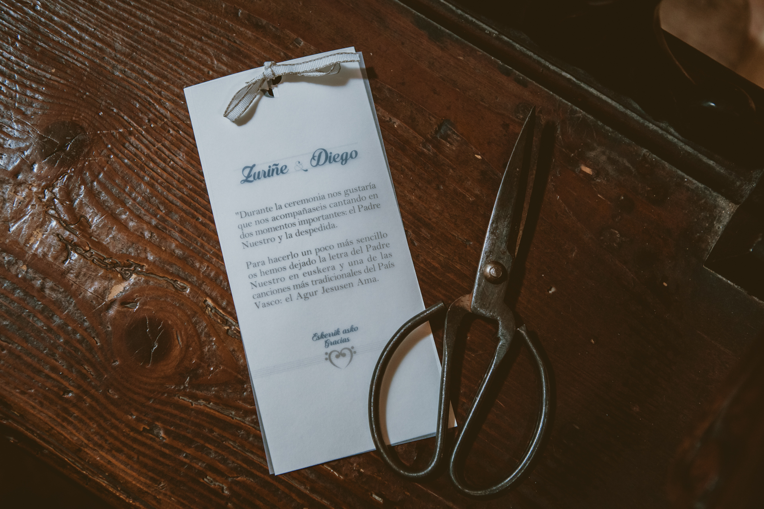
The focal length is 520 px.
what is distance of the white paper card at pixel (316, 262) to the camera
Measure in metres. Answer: 0.288 m.
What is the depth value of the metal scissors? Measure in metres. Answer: 0.270 m.
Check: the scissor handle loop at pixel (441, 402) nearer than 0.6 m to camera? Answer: Yes.
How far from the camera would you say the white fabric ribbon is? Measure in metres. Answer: 0.286 m.
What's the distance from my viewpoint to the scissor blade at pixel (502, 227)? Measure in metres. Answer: 0.270 m.
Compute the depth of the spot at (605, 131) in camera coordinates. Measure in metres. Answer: 0.293 m.
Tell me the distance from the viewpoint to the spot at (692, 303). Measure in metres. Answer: 0.282 m.
